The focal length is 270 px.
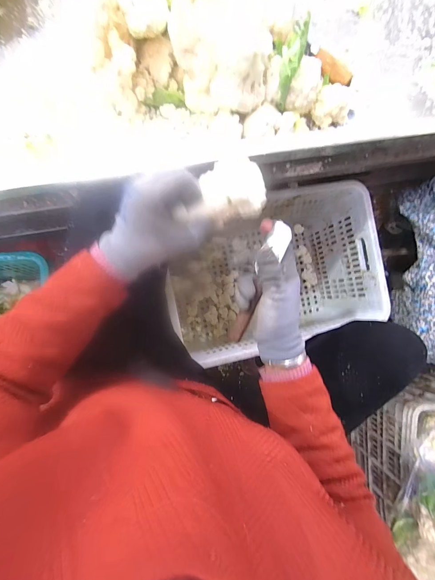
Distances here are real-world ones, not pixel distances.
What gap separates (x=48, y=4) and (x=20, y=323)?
1.974ft

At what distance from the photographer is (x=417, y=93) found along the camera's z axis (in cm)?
61.6

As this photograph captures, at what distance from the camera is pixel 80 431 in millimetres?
178

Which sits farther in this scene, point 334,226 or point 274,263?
point 334,226

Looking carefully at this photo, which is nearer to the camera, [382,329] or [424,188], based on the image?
[382,329]

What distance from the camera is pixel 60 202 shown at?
17.95 inches

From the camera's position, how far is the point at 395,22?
62.5 centimetres

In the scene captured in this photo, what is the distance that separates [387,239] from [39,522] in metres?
1.03

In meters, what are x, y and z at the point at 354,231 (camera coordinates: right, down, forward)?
(0.356, -0.149, 0.723)

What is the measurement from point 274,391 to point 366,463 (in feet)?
2.44

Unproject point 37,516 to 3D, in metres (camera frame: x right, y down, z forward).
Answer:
(-0.089, 0.113, 0.125)

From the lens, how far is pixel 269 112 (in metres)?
0.49

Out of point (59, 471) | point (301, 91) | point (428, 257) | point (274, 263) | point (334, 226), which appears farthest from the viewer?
point (334, 226)

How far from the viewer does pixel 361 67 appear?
1.966ft

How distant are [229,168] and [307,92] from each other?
29.5cm

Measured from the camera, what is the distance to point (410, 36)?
633 mm

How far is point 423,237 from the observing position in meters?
0.62

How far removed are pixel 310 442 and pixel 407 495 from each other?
0.50m

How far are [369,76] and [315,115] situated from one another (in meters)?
0.19

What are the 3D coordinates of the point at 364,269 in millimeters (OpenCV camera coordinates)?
(377, -50, 709)

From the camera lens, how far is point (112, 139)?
477 mm

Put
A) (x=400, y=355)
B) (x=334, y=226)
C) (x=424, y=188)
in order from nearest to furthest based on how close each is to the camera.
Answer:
1. (x=400, y=355)
2. (x=424, y=188)
3. (x=334, y=226)

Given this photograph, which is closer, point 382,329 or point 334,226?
point 382,329
